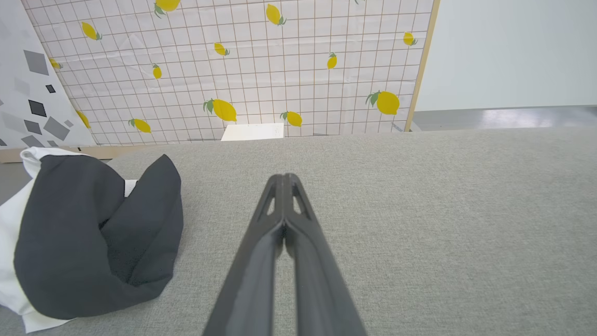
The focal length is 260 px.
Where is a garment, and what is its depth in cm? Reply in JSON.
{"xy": [73, 250], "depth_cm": 17.8}
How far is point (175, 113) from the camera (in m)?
0.92
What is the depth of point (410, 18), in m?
0.70
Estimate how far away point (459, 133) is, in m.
0.40
